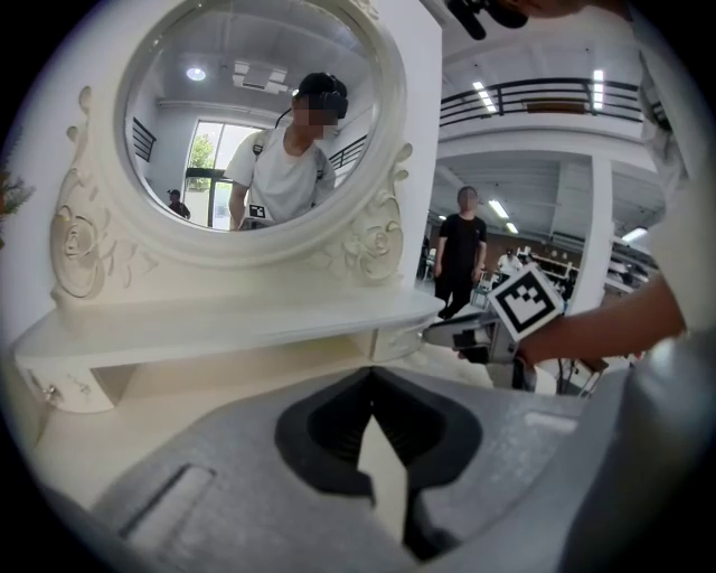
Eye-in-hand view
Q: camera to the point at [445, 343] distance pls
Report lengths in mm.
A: 251
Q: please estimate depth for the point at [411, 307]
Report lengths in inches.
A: 13.4
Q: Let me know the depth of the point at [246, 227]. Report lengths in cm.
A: 23.1
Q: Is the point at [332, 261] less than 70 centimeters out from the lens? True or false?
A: True
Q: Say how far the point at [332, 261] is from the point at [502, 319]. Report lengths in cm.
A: 28.5
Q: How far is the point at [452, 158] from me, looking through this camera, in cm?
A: 224.6
